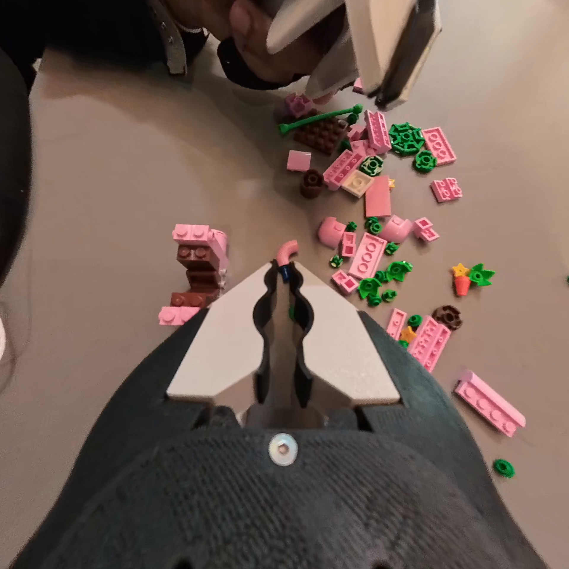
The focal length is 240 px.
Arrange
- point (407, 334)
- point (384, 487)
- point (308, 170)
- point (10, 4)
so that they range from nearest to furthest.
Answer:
point (384, 487) < point (407, 334) < point (308, 170) < point (10, 4)

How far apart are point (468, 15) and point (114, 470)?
40.1 centimetres

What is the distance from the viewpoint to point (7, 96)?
6.84 inches

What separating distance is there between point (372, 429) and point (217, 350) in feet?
0.159

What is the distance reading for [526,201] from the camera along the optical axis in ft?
0.568

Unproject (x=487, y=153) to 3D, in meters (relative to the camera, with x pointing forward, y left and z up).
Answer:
(0.184, -0.157, 0.101)

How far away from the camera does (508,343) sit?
14.6cm

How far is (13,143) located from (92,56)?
10.9 cm

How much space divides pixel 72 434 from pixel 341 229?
0.637 feet

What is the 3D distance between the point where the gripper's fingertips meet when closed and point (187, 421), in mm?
108

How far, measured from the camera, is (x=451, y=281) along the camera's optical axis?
15.6cm

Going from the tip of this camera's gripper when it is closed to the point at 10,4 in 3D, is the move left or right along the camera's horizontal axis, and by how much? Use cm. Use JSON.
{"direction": "left", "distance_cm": 21.3}

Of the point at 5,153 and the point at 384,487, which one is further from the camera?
the point at 5,153

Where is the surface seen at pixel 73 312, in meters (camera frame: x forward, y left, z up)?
(0.148, 0.131, -0.017)

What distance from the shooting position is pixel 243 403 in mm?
71

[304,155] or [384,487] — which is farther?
[304,155]

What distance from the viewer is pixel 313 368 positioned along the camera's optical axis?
0.071 m

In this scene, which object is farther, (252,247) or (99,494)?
(252,247)

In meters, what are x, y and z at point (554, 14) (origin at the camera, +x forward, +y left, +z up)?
(0.227, -0.257, 0.257)

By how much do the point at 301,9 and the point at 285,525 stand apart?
15.5cm

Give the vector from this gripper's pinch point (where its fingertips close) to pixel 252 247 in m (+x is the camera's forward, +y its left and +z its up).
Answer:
(0.009, 0.022, 0.011)

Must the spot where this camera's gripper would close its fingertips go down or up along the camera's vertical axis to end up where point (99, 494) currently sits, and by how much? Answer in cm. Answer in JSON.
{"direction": "down", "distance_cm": 5.4}

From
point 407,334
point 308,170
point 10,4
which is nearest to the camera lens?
point 407,334

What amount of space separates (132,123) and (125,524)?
0.241m

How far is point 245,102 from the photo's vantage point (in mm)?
194

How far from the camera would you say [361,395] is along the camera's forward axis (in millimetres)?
64

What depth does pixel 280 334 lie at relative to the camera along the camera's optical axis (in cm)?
14.6
